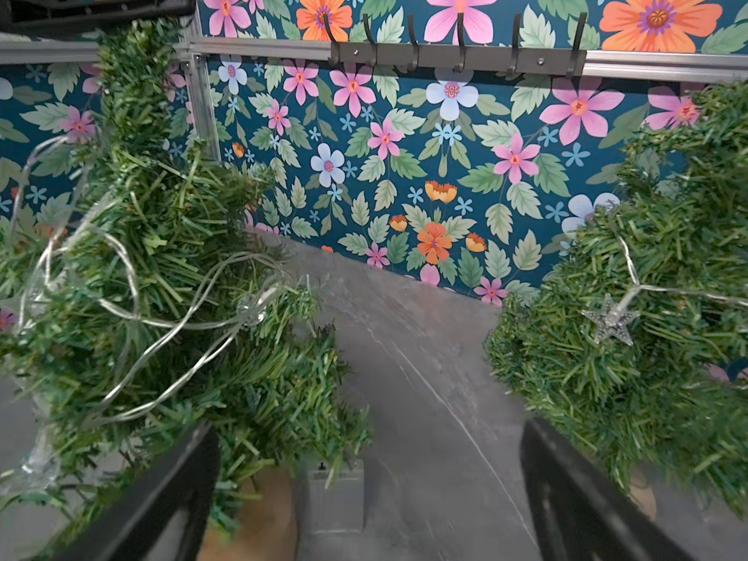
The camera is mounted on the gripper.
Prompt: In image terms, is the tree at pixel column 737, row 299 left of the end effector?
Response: nope

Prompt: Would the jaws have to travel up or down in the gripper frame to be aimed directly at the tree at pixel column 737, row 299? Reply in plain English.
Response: To aim directly at the tree at pixel column 737, row 299, the end effector must shift, in its own frame, down.

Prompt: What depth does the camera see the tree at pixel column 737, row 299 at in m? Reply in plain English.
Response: From the lens, the tree at pixel column 737, row 299 is about 0.193 metres away.

